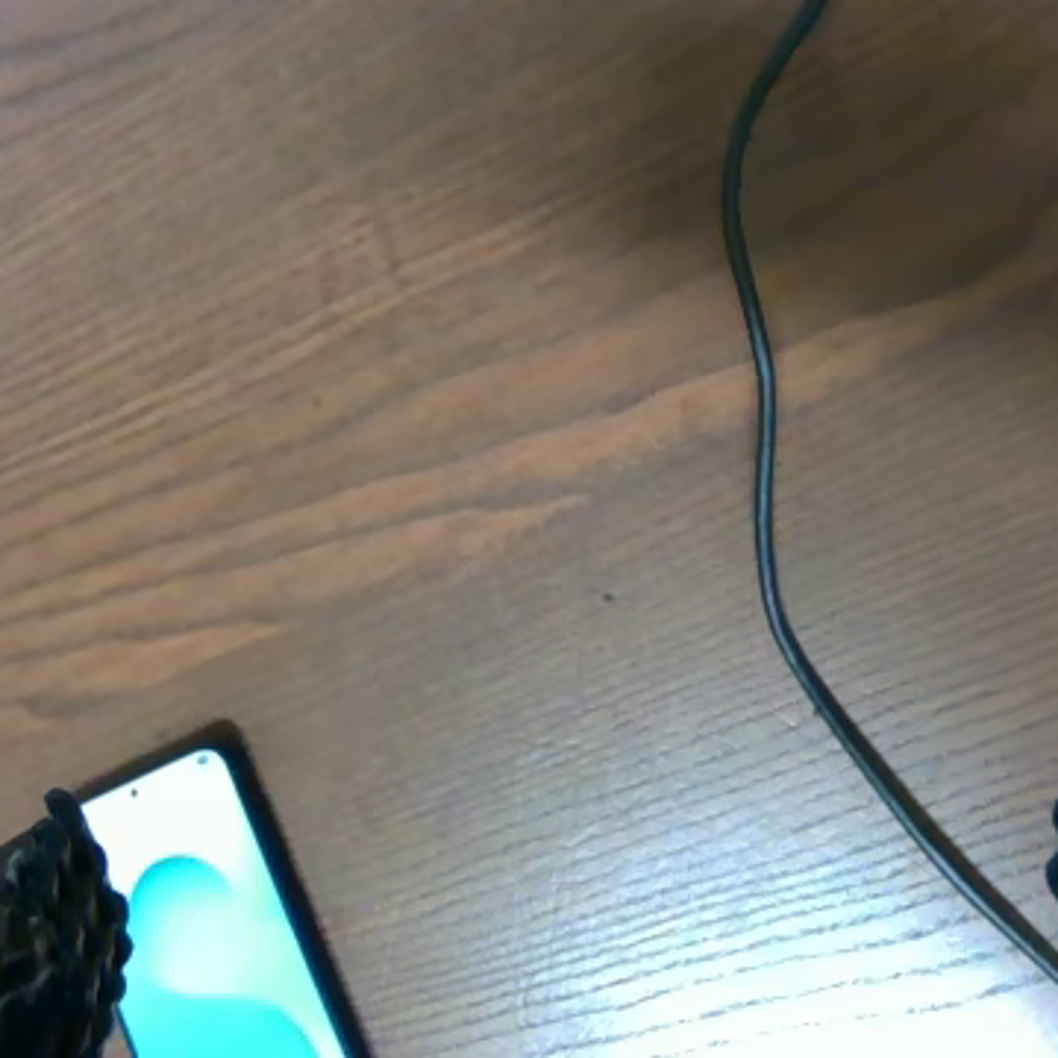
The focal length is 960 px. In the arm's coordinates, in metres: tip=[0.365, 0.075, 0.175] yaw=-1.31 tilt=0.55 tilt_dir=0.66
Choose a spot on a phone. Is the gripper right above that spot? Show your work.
Phone: pixel (230, 980)
Where the gripper would land: (702, 696)
Offset right in the picture ~ -0.147 m
Offset up in the picture ~ -0.094 m
Picture right, in the arm's axes = (cos(yaw), sin(yaw)) = (cos(-1.31), sin(-1.31)) = (0.258, -0.966)
Picture up, in the arm's axes = (-sin(yaw), cos(yaw)) = (0.966, 0.258)
Move = offset right * picture right + offset up * picture up = -0.147 * (0.258, -0.966) + (-0.094) * (0.966, 0.258) = (-0.129, 0.118) m
New position = tip + move = (0.365, 0.075) + (-0.129, 0.118) = (0.236, 0.193) m
Distance to move = sqrt((-0.129)**2 + 0.118**2) = 0.175 m
Lined up (within 0.02 m)? 0.175 >= 0.02, so no
